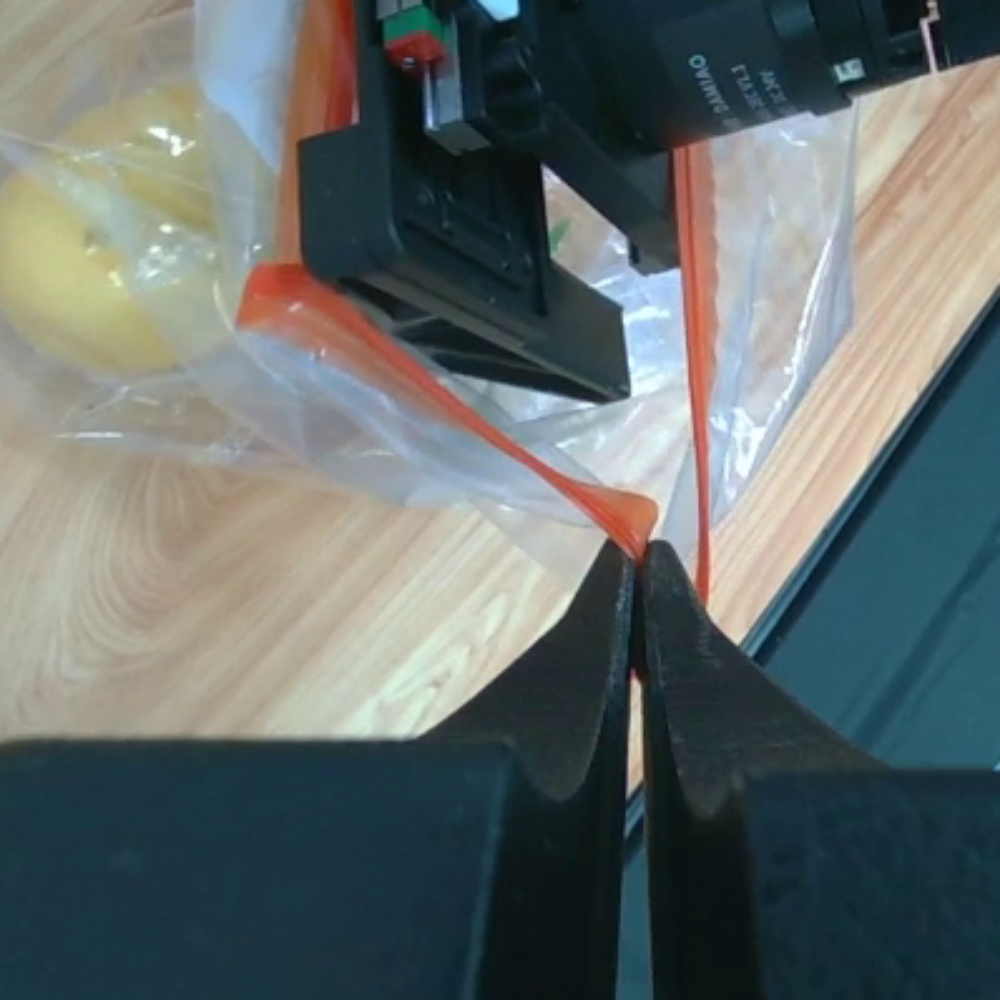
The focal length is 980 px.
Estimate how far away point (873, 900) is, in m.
0.030
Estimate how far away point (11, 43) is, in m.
0.260
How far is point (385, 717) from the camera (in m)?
0.304
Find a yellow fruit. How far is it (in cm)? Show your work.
Pixel: (116, 189)
Opposite edges: (86, 116), (113, 374)
Size in pixels = sqrt((113 - 86)^2 + (374 - 116)^2) = 259 px
Real size ≈ 6.6 cm
Depth = focal length * real size / size in pixels = 980 * 6.6 / 259 = 25.0 cm
